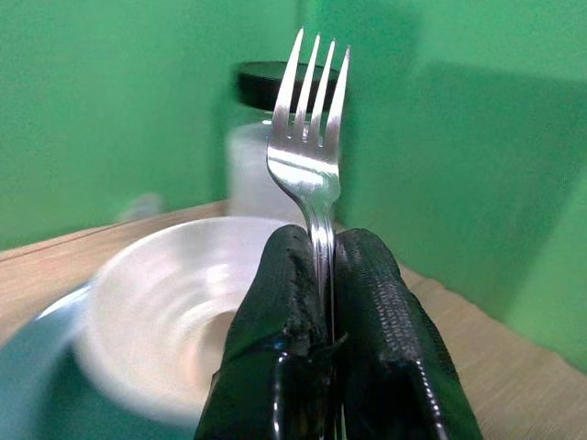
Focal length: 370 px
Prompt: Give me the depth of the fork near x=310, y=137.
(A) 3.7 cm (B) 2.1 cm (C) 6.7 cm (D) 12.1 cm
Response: D

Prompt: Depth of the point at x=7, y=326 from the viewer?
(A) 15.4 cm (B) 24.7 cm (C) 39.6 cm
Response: B

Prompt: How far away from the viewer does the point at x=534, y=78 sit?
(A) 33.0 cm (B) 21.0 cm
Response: B

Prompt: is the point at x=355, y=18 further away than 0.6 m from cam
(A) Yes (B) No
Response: B

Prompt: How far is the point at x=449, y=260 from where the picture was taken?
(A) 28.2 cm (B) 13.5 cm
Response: A

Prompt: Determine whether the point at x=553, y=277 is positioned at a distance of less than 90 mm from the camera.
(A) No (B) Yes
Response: A

